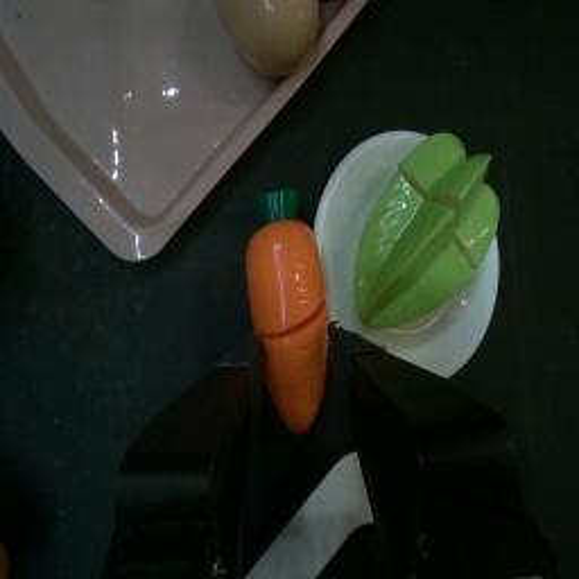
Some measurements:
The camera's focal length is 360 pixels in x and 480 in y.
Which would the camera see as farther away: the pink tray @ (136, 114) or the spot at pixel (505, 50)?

The spot at pixel (505, 50)

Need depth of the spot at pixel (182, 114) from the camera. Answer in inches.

7.1 inches

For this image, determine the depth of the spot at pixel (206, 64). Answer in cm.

18.2 centimeters

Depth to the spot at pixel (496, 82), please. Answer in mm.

202 millimeters

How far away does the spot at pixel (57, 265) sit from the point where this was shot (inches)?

6.7 inches

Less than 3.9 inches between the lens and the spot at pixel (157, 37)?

No

